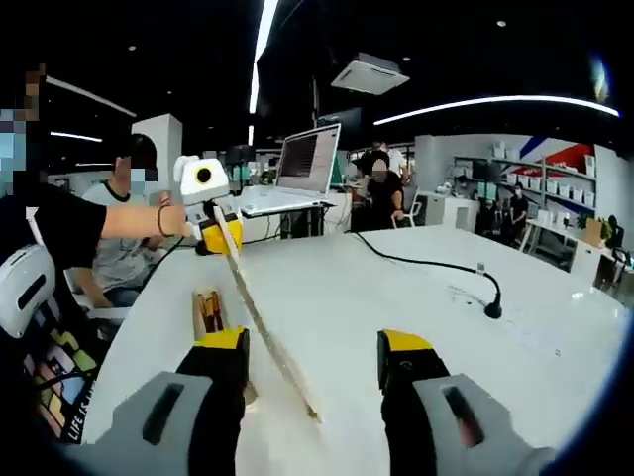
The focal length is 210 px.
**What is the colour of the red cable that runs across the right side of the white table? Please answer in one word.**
Black

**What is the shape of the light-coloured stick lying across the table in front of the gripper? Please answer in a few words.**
Long, thin and straight

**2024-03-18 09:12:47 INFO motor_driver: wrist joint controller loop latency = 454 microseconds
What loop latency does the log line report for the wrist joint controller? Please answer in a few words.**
454 microseconds

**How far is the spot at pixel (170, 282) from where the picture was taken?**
358 millimetres

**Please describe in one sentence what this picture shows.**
A wide-angle view from between two yellow-tipped gripper fingers shows a white table with a long thin stick and a black cable on it, in a busy office where several people and an open laptop are visible.

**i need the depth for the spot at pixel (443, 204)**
2659 millimetres

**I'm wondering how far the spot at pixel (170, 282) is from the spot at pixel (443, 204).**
3247 millimetres

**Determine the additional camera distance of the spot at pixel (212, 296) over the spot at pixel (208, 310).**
45 millimetres

